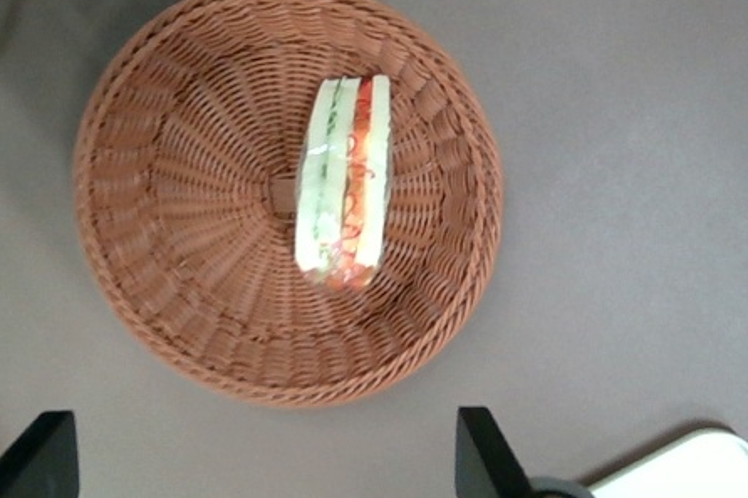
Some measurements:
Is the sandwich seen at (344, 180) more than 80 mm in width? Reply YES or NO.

NO

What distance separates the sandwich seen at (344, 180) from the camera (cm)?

I'd say 37.6 cm.

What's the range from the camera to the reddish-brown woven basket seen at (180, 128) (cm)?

I'd estimate 47.2 cm.

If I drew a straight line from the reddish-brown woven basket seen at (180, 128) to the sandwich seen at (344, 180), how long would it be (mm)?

It comes to 159 mm.

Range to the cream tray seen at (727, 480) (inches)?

19.6 in or so.

